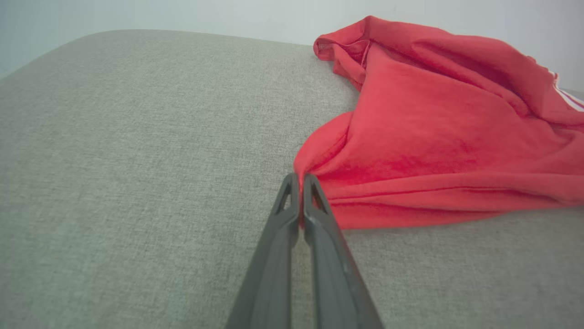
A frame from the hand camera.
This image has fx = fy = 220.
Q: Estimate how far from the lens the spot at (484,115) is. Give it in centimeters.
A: About 16.7 centimeters
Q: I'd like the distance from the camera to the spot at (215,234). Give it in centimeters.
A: About 12.3 centimeters
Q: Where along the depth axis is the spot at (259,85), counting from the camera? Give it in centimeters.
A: About 21.5 centimeters
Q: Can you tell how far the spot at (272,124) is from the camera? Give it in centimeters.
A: About 17.8 centimeters
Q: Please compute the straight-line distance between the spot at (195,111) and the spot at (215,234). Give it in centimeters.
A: About 11.0 centimeters
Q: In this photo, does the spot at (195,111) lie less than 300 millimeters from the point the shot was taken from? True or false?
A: True
